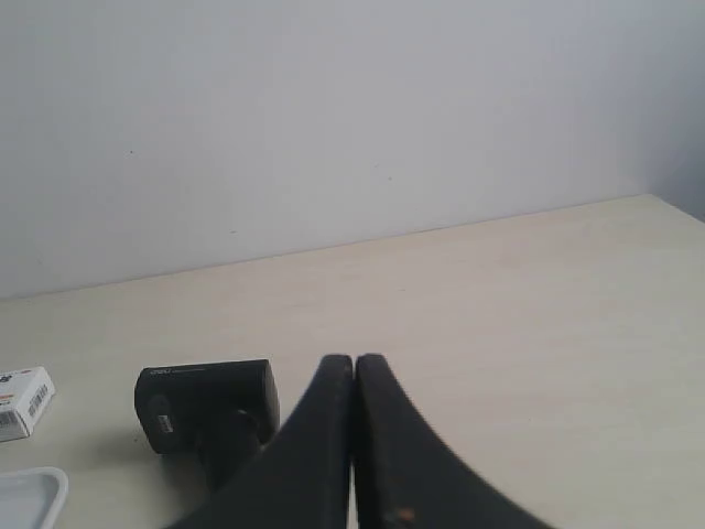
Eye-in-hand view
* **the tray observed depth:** 39.9 centimeters.
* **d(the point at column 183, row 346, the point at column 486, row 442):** 31.1 centimeters.
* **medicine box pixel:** column 24, row 402
